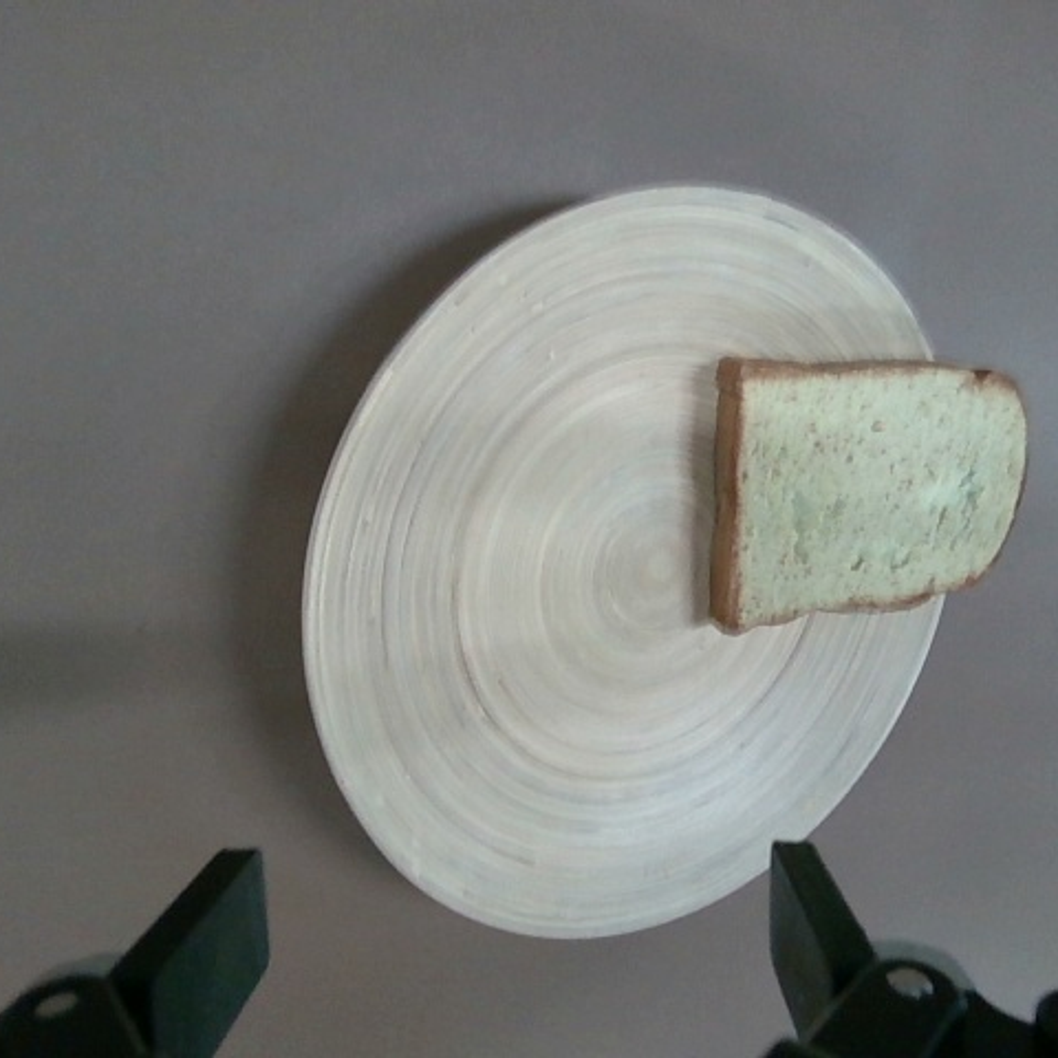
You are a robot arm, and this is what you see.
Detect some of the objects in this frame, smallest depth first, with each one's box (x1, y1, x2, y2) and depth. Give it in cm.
1. round white wooden plate: [304, 187, 941, 937], 34.8 cm
2. bread slice: [710, 357, 1027, 630], 36.7 cm

